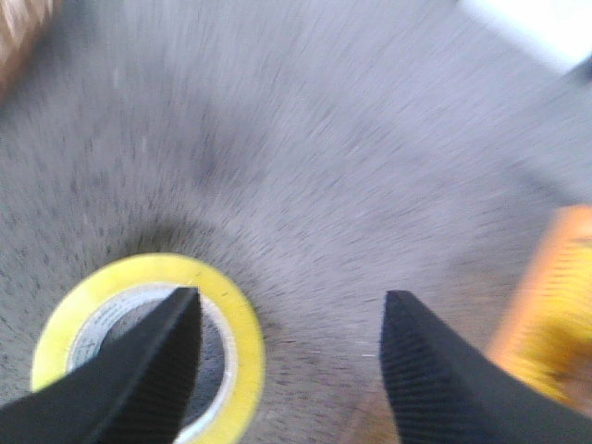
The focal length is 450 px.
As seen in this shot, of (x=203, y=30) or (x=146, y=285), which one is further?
(x=203, y=30)

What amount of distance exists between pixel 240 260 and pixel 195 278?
57mm

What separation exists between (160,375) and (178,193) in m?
0.22

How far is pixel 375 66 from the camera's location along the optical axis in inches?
13.06

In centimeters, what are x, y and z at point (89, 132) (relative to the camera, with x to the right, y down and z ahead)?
(-12.8, -4.9, 28.7)

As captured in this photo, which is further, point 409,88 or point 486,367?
point 409,88

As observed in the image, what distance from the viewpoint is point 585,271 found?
0.27m

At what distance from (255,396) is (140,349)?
15.7 centimetres

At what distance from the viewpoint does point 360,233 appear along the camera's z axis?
0.30 meters

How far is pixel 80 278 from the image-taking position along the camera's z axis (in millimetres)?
269

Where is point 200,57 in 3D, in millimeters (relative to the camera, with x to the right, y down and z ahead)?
(-63, -104, 311)

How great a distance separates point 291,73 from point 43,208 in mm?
182

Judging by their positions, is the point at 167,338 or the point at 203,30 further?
the point at 203,30

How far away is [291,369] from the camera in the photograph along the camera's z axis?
0.27 m

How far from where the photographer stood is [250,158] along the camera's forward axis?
0.30 meters

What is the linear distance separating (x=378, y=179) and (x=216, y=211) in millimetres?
111

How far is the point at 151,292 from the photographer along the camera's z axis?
240 millimetres

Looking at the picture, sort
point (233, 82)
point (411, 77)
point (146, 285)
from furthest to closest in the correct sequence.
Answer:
point (411, 77) > point (233, 82) > point (146, 285)

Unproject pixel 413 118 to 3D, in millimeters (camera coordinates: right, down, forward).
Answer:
(86, -66, 326)

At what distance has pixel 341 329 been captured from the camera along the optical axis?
0.927 feet

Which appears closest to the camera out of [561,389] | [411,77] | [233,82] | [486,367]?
[486,367]

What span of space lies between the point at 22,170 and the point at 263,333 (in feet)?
0.57

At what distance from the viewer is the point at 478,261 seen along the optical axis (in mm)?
302
